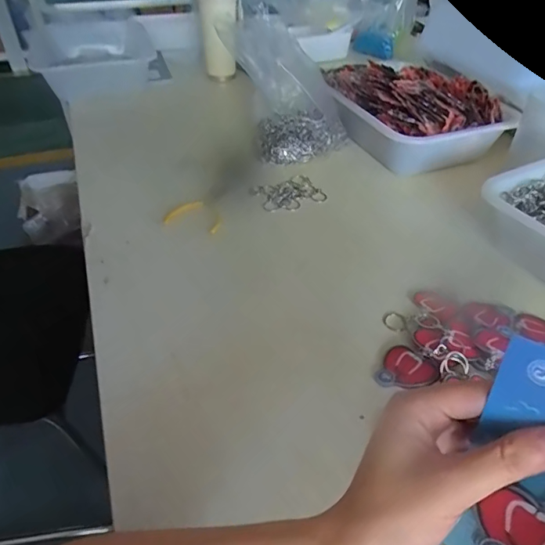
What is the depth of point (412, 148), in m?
0.708
